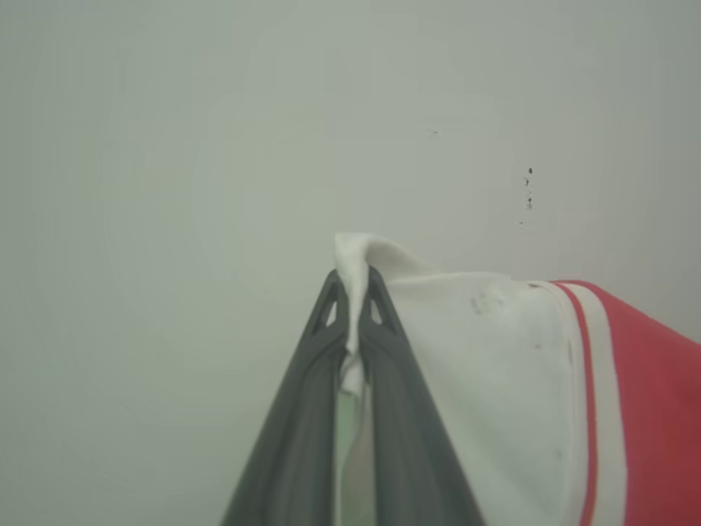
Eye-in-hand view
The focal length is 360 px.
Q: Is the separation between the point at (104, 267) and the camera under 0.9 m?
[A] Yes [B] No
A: A
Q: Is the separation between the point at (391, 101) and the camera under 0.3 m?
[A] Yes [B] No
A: B
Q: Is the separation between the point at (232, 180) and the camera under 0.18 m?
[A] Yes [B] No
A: B
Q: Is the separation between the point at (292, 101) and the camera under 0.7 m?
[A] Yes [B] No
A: A
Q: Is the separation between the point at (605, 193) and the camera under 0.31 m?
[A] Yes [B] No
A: B
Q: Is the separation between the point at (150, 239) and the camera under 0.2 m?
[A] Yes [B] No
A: B
